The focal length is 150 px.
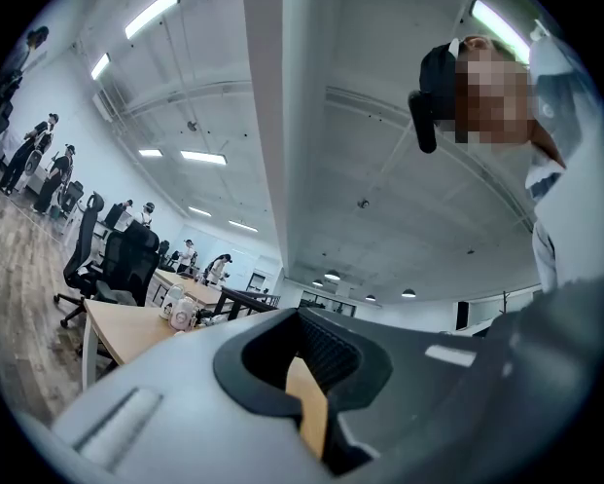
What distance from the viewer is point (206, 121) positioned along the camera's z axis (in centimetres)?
230.0

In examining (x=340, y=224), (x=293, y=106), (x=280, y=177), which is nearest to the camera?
(x=293, y=106)

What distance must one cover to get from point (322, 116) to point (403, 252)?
463.4cm

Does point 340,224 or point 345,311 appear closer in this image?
point 340,224

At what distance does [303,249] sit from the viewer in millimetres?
6213

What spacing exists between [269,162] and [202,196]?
5964 millimetres

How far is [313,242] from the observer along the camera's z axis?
5.64 metres

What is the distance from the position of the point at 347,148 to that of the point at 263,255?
5.20 m

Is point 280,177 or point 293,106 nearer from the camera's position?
point 293,106

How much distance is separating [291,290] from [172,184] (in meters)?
7.21

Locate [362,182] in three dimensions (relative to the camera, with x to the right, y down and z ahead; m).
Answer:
(1.289, -1.248, 2.843)

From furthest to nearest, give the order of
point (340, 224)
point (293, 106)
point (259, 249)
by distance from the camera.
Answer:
point (259, 249) > point (340, 224) > point (293, 106)

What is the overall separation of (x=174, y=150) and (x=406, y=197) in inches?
262.29

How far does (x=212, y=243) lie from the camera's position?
5684mm

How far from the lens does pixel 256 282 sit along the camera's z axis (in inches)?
230.61

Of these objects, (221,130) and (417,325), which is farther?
(417,325)

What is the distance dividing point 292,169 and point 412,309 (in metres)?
6.87

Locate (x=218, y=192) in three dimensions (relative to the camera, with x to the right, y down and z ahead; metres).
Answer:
(-3.210, -1.896, 4.937)

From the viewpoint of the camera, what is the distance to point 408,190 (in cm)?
257.0

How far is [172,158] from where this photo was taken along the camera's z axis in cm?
356.4

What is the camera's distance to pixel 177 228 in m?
5.55

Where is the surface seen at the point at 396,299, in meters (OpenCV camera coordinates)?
(4.183, 2.571, 5.701)

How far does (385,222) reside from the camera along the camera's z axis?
3.62 metres
